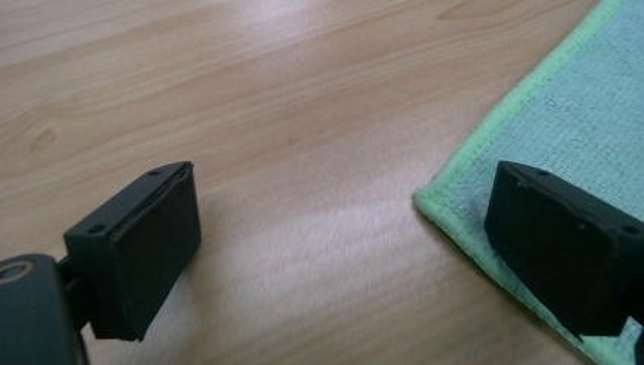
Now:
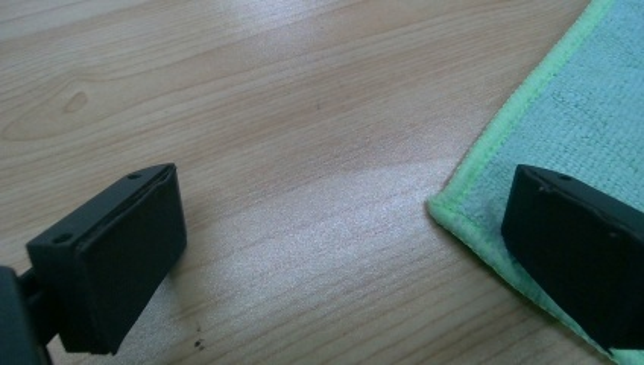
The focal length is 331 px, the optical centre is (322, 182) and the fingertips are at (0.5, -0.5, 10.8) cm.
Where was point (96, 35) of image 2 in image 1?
[68, 69]
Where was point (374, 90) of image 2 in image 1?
[349, 123]
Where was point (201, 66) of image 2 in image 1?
[173, 99]
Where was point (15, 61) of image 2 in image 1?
out of view
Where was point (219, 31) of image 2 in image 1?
[194, 62]
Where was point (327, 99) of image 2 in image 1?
[300, 134]
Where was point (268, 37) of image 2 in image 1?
[240, 69]
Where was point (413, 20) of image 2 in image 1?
[391, 49]
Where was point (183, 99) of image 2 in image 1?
[153, 136]
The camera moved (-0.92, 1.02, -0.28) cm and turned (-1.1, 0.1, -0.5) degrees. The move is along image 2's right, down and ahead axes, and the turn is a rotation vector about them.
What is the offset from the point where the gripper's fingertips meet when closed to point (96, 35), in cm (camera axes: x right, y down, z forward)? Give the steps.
In image 1: (68, 69)
Lens distortion: small
With the camera's turn undone = (68, 69) rotated by (1.1, -0.1, 0.5) degrees = (66, 59)
Disparity in x = 66 - 96 = -30 px
Pixels from centre = 66 - 322 = -256 px
Depth = (focal length × move right - pixels from centre × move ahead) / disparity = (331 × (-0.92) - (-256) × (-0.28)) / (-30) = (-304.52 - 71.68) / (-30) = -376.2 / (-30) = 12.5 cm
Right of the camera = (x - centre x) × depth / focal length = (96 - 322) × 12.5 / 331 = -8.5 cm
Down from the camera = (y - centre y) × depth / focal length = (35 - 182) × 12.5 / 331 = -5.6 cm
From the fingertips = (right, down, depth) - fingertips = (-8.5, -5.6, 12.5) - (0.5, -0.5, 10.8) = (-9.0, -5.1, 1.7) cm
If I closed now, would that point be between the fingertips? no
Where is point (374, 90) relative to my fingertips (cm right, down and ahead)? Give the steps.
In image 1: (349, 123)
Lens distortion: small
With the camera's turn undone = (349, 123) rotated by (1.1, -0.1, 0.5) degrees = (349, 117)
Disparity in y = 117 - 90 = 27 px
Pixels from centre = 117 - 182 = -65 px
Depth = (focal length × move down - pixels from centre × move ahead) / disparity = (331 × 1.02 - (-65) × (-0.28)) / 27 = (337.62 - 18.2) / 27 = 319.42 / 27 = 11.8 cm
Right of the camera = (x - centre x) × depth / focal length = (374 - 322) × 11.8 / 331 = 1.9 cm
Down from the camera = (y - centre y) × depth / focal length = (90 - 182) × 11.8 / 331 = -3.3 cm
From the fingertips = (right, down, depth) - fingertips = (1.9, -3.3, 11.8) - (0.5, -0.5, 10.8) = (1.4, -2.8, 1.0) cm
If I closed now, would that point be between the fingertips? no
